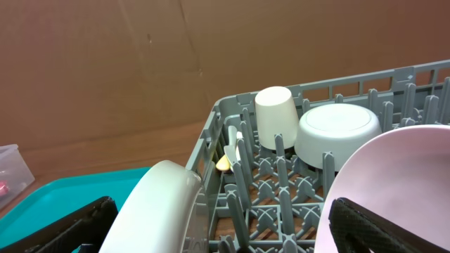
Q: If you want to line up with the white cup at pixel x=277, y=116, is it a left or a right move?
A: Hmm, right.
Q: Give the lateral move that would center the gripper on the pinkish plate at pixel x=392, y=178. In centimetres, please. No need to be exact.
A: Roughly 11 cm to the right.
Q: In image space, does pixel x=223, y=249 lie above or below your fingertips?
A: In the photo, pixel x=223, y=249 is below the fingertips.
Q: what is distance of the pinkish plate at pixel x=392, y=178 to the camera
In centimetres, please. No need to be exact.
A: Looks like 14 cm.
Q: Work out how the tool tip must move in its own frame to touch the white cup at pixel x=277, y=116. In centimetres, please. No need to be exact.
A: It's 8 cm to the right, 6 cm down and 24 cm forward.
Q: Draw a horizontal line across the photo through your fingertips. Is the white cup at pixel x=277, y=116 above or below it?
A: In the photo, the white cup at pixel x=277, y=116 is above the fingertips.
